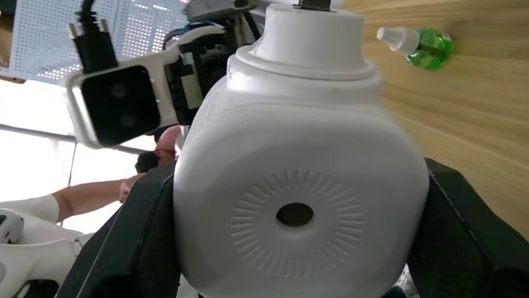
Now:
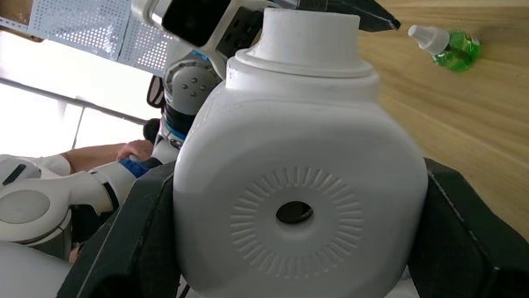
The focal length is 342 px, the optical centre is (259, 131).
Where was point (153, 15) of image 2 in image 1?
moved
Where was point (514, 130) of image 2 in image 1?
[496, 126]
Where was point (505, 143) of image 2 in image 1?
[489, 139]
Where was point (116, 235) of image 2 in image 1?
on the gripper
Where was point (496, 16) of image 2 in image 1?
[464, 9]
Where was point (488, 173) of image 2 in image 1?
[475, 173]
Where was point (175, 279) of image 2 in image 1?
on the gripper
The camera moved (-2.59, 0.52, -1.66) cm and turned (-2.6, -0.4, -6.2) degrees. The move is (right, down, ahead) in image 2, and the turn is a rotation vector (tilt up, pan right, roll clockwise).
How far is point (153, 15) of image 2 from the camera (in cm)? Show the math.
In image 1: it moved, so can't triangulate
Estimated depth: about 18.2 cm
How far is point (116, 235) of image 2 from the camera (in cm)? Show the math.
In image 1: it moves with the camera, so can't triangulate
Estimated depth: about 6.2 cm
